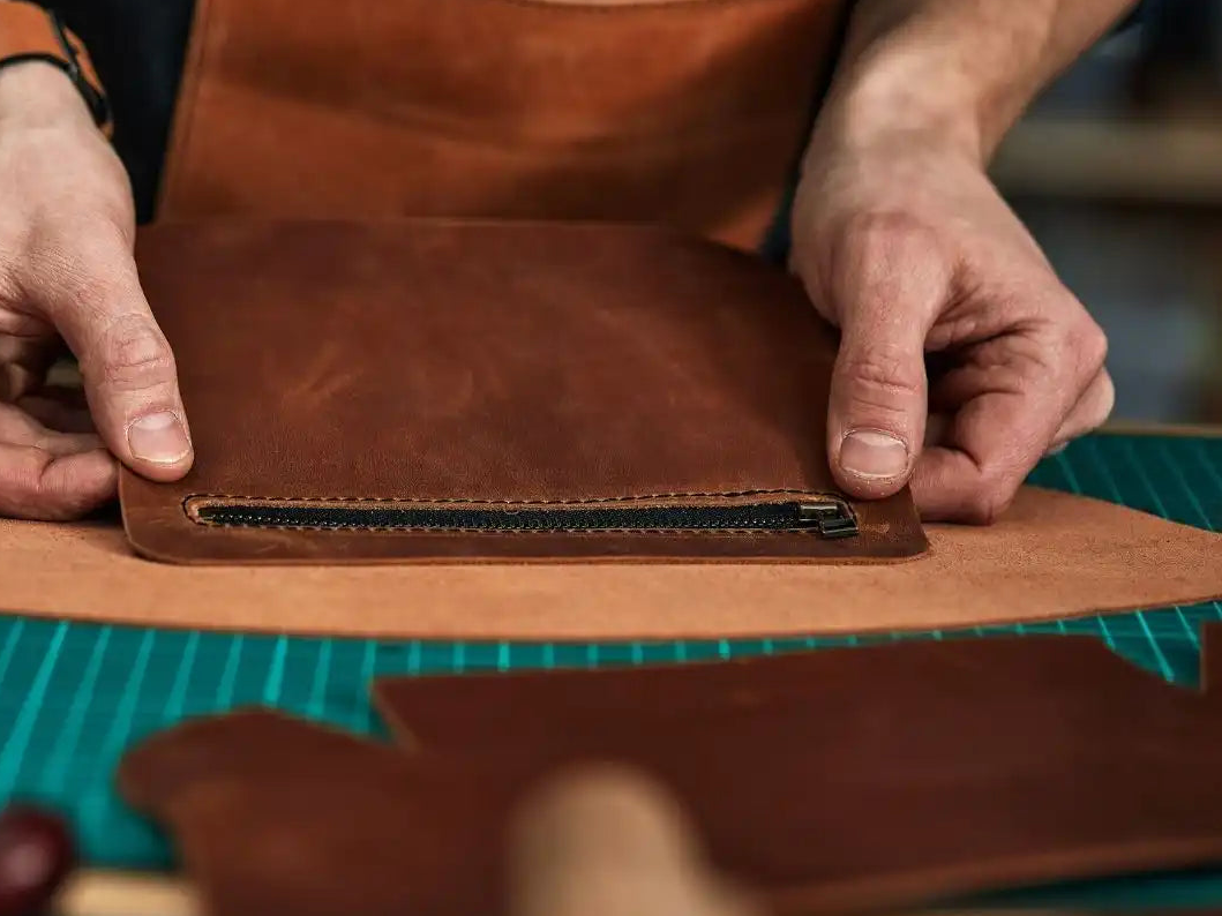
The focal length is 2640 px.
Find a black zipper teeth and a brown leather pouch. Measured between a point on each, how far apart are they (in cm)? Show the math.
Black zipper teeth: pixel (539, 515), depth ~ 66.6 cm
Brown leather pouch: pixel (497, 403), depth ~ 68.7 cm
Difference across the image ~ 3.0 cm
Depth difference = 68.7 - 66.6 = 2.1 cm
Straight-line distance = sqrt(difference across the image**2 + depth difference**2) = sqrt(3.0**2 + 2.1**2) = 3.7 cm
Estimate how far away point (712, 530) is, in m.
0.668
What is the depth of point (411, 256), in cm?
73.5
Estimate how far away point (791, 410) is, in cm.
69.7
